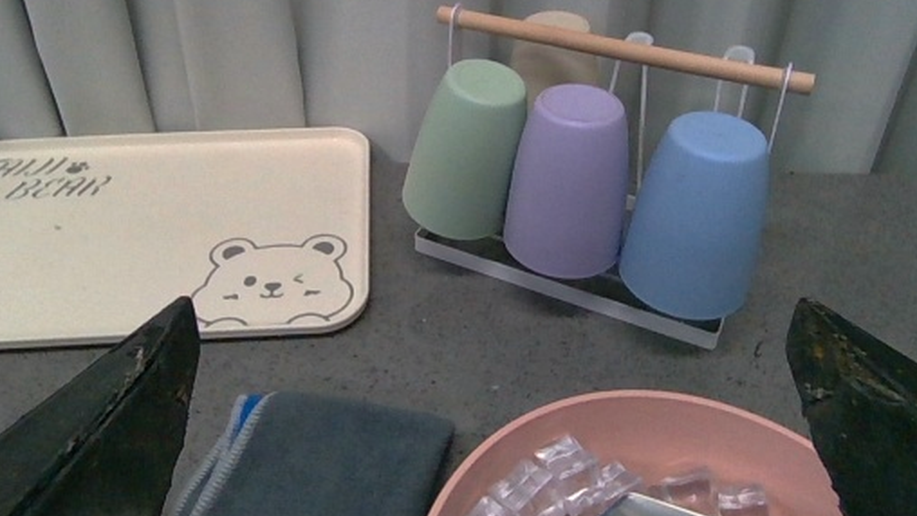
the pink bowl located at column 661, row 433 L/R of the fingertips: right
gripper advance to level with the pink bowl located at column 661, row 433 (cm): 13.9
vertical end effector jog to the pink bowl located at column 661, row 433 in wrist frame (cm): down 19.9
